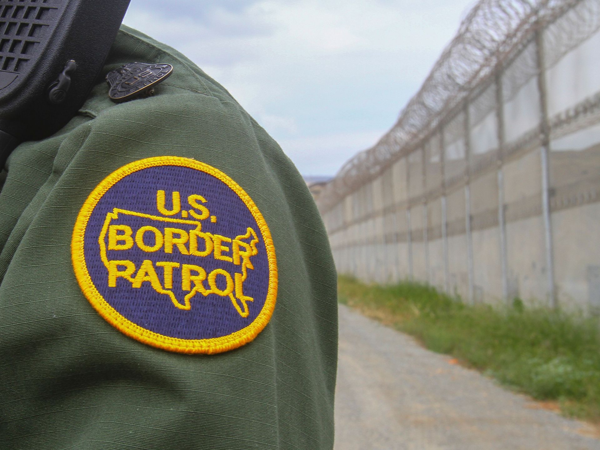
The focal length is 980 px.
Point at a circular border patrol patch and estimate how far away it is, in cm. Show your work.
Location: (175, 255)
Opposite edges: (90, 193), (267, 322)
Span in the image = √((267 − 90)² + (322 − 193)²) = 219 px
Actual span ≈ 8.8 cm
Distance from the camera = focal length × actual span ÷ span in the image = 980 × 8.8 ÷ 219 = 39.4 cm
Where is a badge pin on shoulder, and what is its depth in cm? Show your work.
Location: (136, 80)
Opposite edges: (110, 89), (173, 68)
Span in the image = √((173 − 110)² + (89 − 68)²) = 66 px
Actual span ≈ 3.1 cm
Distance from the camera = focal length × actual span ÷ span in the image = 980 × 3.1 ÷ 66 = 46.0 cm
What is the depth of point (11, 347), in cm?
38.3
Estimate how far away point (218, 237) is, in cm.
39.7
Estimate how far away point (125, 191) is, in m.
0.402
